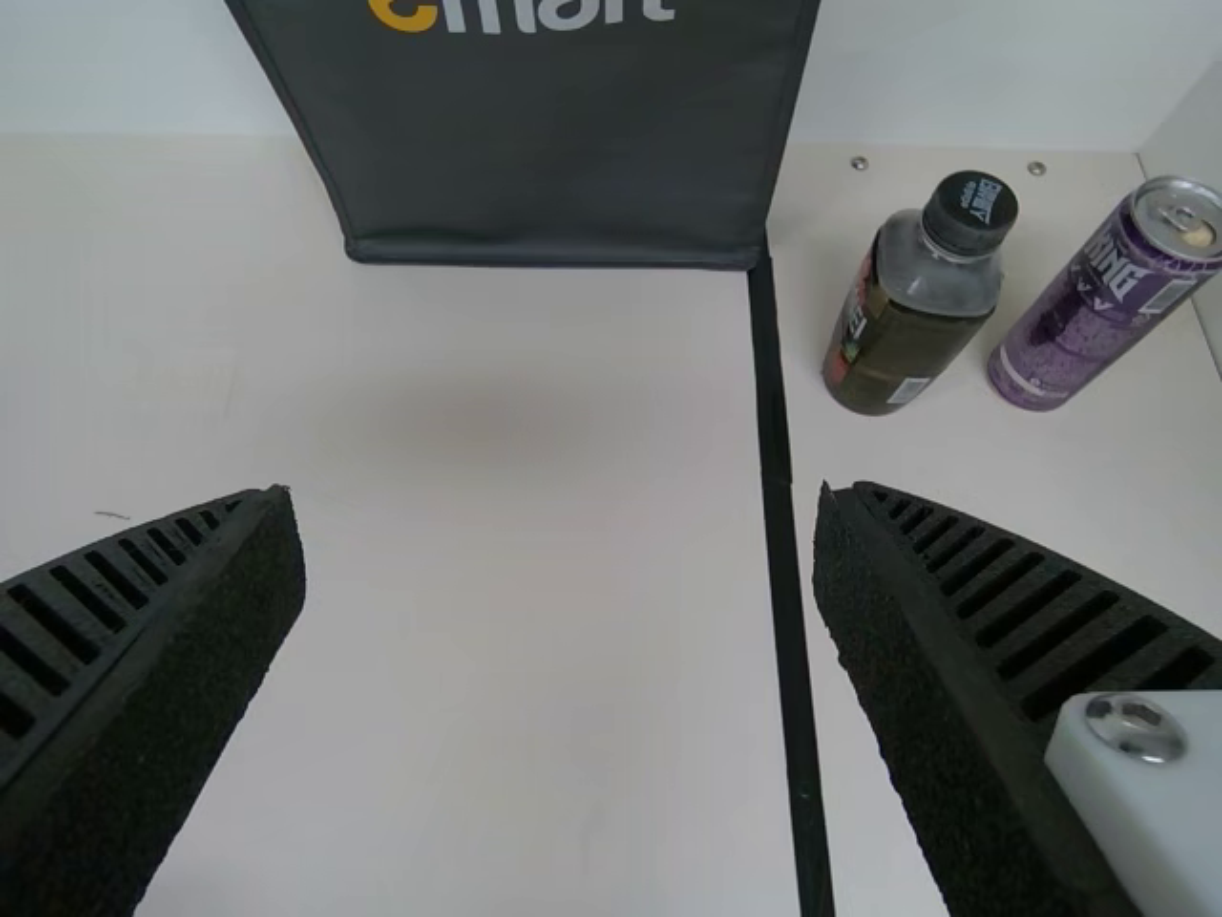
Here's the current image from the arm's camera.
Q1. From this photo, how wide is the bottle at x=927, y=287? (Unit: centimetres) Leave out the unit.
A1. 6.9

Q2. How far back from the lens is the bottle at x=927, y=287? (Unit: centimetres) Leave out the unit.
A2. 38.3

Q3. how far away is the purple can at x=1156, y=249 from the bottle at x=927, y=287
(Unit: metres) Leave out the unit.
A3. 0.110

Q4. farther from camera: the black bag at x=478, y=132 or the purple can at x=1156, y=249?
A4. black bag

